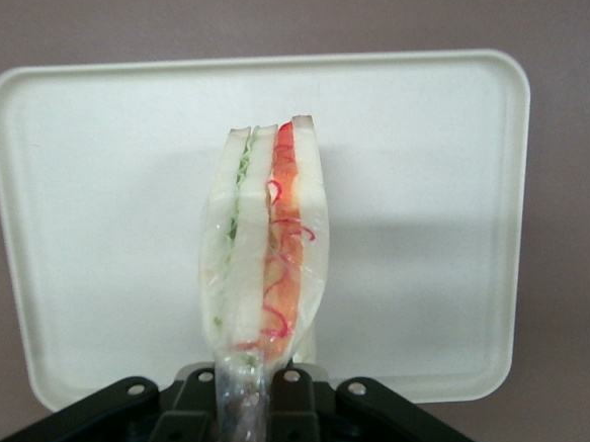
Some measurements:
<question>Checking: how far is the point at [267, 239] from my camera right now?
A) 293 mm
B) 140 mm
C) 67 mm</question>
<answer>B) 140 mm</answer>
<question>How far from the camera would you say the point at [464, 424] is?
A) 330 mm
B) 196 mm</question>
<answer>A) 330 mm</answer>
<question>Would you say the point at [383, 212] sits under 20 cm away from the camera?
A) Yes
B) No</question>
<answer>B) No</answer>
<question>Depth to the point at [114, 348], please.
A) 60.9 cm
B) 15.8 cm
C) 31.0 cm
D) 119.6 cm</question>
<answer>C) 31.0 cm</answer>
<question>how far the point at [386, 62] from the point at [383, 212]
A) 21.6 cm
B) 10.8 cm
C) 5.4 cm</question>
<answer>B) 10.8 cm</answer>
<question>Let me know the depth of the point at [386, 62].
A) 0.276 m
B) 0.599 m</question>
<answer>A) 0.276 m</answer>
